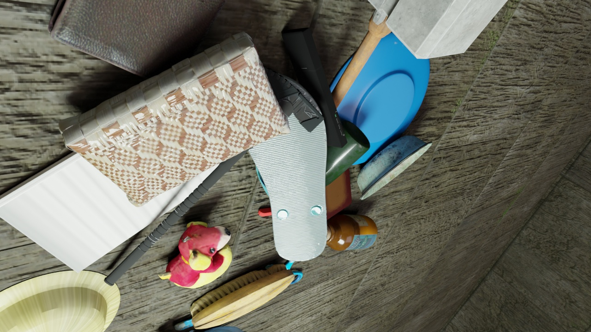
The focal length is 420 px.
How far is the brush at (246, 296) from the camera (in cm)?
72.3
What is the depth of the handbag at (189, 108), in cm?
40.6
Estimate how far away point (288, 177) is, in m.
0.516
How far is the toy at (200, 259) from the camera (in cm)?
57.6
